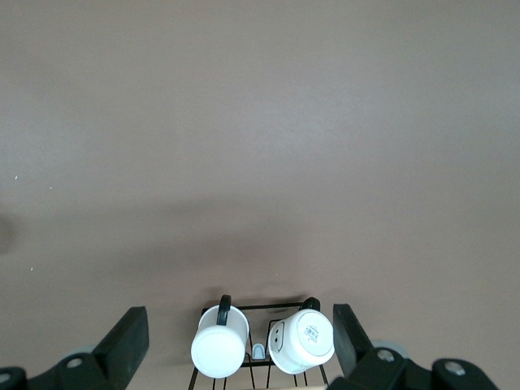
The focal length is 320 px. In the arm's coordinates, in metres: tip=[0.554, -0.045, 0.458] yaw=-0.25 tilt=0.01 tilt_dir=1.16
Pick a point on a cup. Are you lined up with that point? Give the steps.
Cup: pixel (221, 337)
Spot straight below the gripper: (254, 201)
Error right in the image ≈ -0.053 m
Error up in the image ≈ -0.201 m
Image right, in the arm's axes = (cos(yaw), sin(yaw)) = (cos(-0.25), sin(-0.25)) = (0.969, -0.247)
Image up, in the arm's axes = (-sin(yaw), cos(yaw)) = (0.247, 0.969)
Move = error right * image right + error up * image up = -0.053 * (0.969, -0.247) + (-0.201) * (0.247, 0.969) = (-0.101, -0.182) m
Goal = tip + move = (0.554, -0.045) + (-0.101, -0.182) = (0.453, -0.227) m
Distance to move = sqrt((-0.101)^2 + (-0.182)^2) = 0.208 m
Lined up (within 0.02 m)? 0.208 >= 0.02, so no
